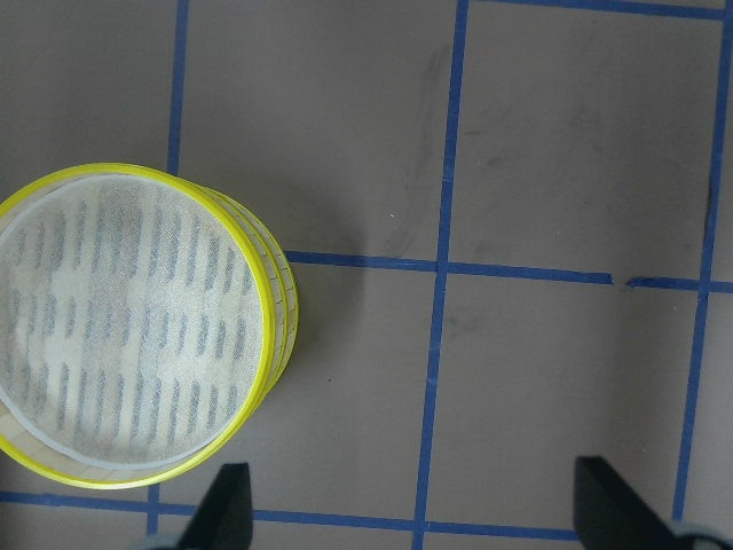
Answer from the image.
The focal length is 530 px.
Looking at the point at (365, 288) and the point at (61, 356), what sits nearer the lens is the point at (61, 356).
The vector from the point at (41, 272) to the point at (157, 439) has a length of 14.9 centimetres.
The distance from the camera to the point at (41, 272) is 38.5 centimetres.
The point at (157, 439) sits 39.0 centimetres from the camera.
